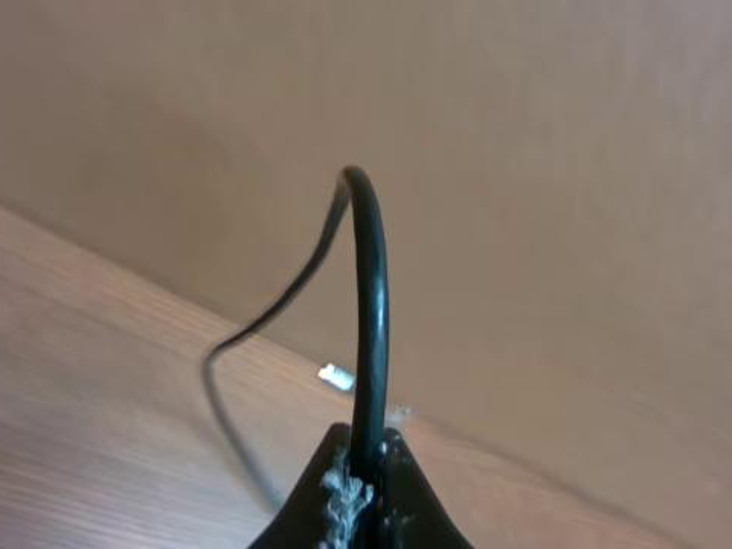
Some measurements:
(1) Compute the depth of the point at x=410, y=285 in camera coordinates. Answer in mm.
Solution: 363 millimeters
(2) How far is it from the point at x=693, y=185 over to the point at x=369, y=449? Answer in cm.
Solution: 27.2 centimeters
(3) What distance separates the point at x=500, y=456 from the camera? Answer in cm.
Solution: 50.8 centimeters
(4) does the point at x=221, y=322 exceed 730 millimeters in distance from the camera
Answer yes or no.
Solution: no
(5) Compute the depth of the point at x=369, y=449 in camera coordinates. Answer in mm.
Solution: 80 millimeters
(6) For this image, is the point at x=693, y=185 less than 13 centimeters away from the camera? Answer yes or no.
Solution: no
